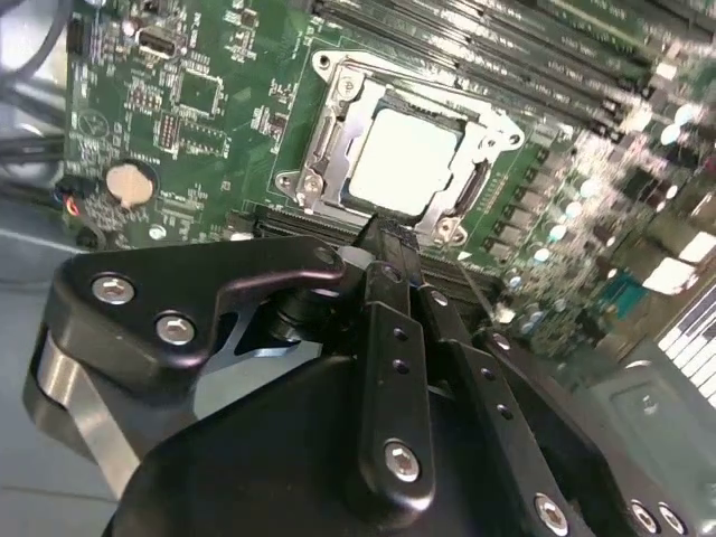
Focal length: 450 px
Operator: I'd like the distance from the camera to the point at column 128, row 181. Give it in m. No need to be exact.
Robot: It's about 0.20 meters away.
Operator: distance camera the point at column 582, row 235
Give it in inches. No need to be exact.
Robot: Approximately 10 inches.
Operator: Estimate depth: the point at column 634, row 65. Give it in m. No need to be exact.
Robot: Depth: 0.19 meters.
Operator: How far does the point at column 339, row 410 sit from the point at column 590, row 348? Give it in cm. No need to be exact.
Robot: Roughly 24 centimeters.
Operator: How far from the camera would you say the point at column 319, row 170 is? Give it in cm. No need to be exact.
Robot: Roughly 21 centimeters.
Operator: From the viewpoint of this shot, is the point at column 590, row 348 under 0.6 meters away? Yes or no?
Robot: Yes
